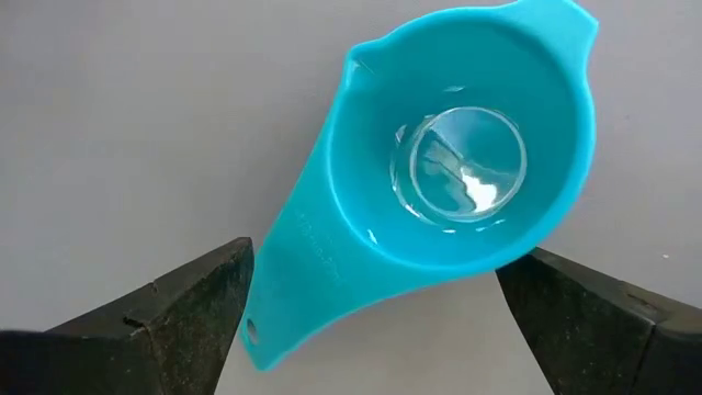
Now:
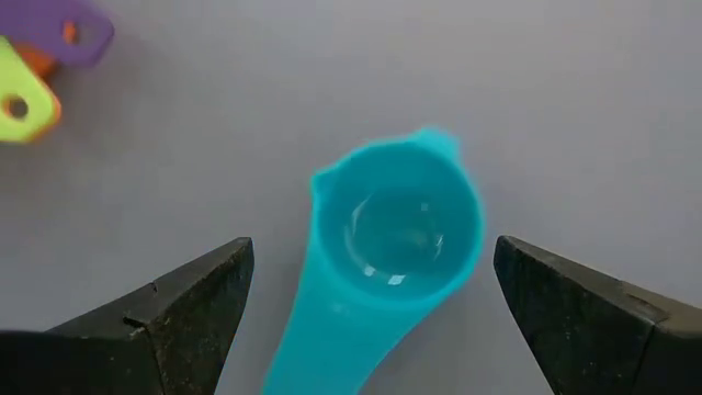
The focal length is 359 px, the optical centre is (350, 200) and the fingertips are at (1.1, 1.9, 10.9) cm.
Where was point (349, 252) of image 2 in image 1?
[391, 184]
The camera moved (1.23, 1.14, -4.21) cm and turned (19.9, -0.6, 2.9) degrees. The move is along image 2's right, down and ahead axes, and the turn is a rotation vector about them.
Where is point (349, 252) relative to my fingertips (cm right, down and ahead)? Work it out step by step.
Same point in image 1: (391, 184)
Lens distortion: small
Corrected for the turn = (391, 184) rotated by (-19.9, 0.6, -2.9) degrees = (399, 310)
Shift in y = 310 - 252 = 58 px
Pixels from centre = 310 - 200 = 110 px
Depth = (focal length · move down - pixels from centre · move ahead) / shift = (359 · 1.14 - 110 · (-4.21)) / 58 = (409.26 - (-463.1)) / 58 = 872.36 / 58 = 15.0 cm
Right of the camera = (x - centre x) · depth / focal length = (349 - 350) · 15.0 / 359 = 0.0 cm
Down from the camera = (y - centre y) · depth / focal length = (252 - 200) · 15.0 / 359 = 2.2 cm
Offset = (right, down, depth) - fingertips = (0.0, 2.2, 15.0) - (1.1, 1.9, 10.9) = (-1.1, 0.3, 4.1) cm
Between the fingers? no
